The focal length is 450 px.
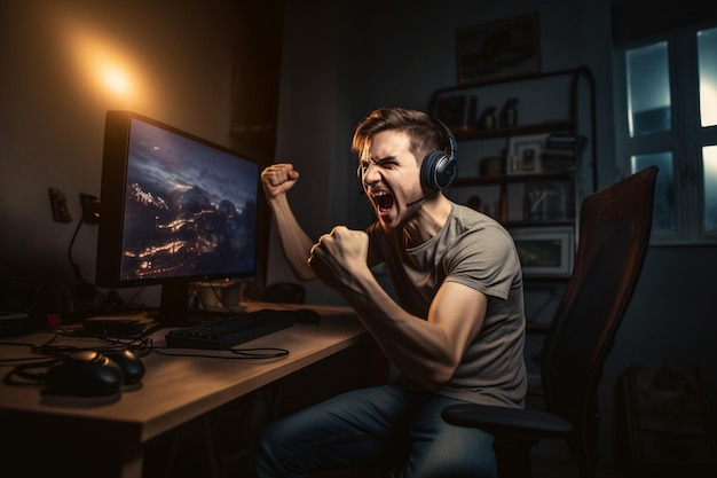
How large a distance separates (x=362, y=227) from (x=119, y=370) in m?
2.70

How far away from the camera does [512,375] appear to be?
1.09 m

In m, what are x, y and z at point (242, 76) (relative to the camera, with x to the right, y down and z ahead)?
(-0.74, -1.03, 2.84)

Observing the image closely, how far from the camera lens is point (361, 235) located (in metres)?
0.82

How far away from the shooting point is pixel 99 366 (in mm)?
618

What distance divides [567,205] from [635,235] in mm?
2004

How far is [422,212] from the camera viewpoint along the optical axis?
48.2 inches

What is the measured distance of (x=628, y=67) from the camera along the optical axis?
117 inches

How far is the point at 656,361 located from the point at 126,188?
111 inches

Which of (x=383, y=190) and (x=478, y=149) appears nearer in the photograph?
(x=383, y=190)

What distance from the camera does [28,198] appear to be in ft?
4.99

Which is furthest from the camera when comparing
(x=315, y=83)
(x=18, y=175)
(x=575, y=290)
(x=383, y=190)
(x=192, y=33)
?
(x=315, y=83)

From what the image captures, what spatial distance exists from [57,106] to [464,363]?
5.40ft

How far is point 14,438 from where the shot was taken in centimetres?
57

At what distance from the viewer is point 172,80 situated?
224 centimetres

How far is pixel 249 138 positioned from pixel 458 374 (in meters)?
2.26

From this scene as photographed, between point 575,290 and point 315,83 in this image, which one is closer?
point 575,290

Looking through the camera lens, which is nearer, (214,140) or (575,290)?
(575,290)

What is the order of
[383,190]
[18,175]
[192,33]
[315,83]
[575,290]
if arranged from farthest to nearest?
[315,83] > [192,33] > [18,175] > [383,190] > [575,290]

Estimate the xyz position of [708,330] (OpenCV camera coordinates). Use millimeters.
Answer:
(1924, 504, 2465)

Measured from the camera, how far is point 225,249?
1411 millimetres

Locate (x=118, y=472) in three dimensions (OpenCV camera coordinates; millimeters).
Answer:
(-282, 274, 526)

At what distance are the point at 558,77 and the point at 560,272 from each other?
1263 millimetres
